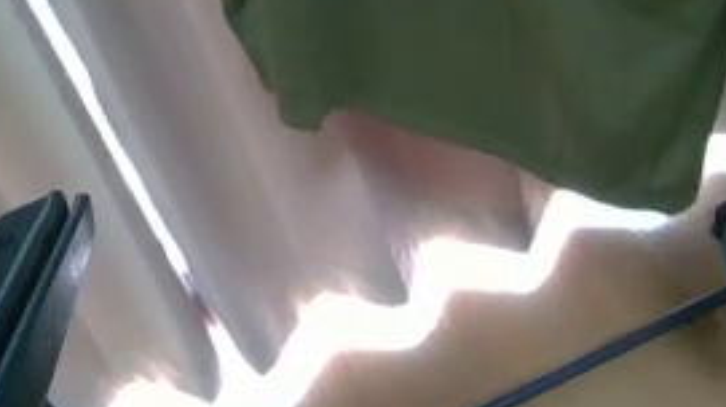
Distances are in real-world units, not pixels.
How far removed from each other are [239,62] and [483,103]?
0.739ft

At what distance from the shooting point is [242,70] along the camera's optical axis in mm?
739

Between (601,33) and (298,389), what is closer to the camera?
(601,33)

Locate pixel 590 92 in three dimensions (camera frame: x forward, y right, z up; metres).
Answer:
(0.540, 0.139, 0.068)

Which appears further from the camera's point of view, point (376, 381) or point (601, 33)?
point (376, 381)

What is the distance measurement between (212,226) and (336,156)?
13.3 centimetres

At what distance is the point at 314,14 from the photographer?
22.54 inches

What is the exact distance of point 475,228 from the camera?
39.20 inches

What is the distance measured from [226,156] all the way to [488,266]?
0.391 metres

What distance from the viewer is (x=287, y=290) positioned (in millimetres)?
914

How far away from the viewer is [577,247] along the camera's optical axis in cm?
105.1

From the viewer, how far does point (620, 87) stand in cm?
53.3

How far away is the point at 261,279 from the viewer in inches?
34.66

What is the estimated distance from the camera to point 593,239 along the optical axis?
1056mm

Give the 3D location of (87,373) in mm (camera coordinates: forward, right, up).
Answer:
(876, -282, -174)

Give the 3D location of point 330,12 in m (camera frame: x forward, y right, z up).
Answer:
(0.583, -0.022, 0.126)

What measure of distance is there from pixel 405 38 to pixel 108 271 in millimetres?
376

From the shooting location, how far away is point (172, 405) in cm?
92.8

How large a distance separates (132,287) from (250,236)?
0.121 m

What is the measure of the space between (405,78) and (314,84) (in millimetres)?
70
